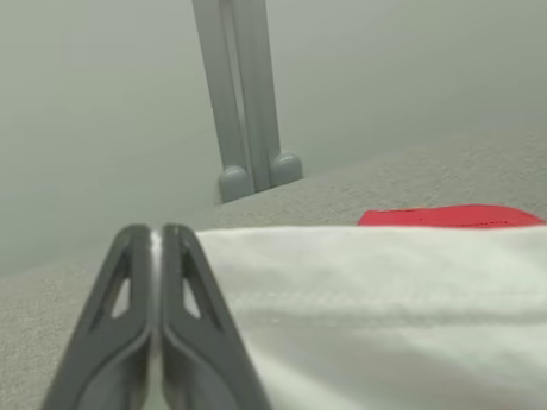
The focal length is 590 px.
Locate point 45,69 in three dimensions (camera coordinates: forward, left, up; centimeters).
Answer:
(59.4, 24.3, 14.9)

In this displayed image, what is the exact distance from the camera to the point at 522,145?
1.489ft

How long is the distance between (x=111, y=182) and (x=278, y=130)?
0.714ft

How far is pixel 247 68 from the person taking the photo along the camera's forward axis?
688 mm

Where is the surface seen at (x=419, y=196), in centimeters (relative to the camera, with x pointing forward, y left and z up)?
(40.3, -9.0, 0.5)

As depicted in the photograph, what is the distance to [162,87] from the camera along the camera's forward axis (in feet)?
2.165

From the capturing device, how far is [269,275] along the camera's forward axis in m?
0.113

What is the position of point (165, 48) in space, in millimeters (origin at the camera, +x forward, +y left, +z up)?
(641, 119, 177)

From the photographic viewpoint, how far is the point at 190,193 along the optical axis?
0.738 metres

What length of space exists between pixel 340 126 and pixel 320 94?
5.6 centimetres

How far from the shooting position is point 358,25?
28.30 inches

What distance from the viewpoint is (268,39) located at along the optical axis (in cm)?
68.1

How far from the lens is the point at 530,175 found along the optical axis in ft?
1.351

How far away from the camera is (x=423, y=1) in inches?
29.10

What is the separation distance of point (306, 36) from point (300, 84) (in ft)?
0.189

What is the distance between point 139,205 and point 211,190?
0.309 feet
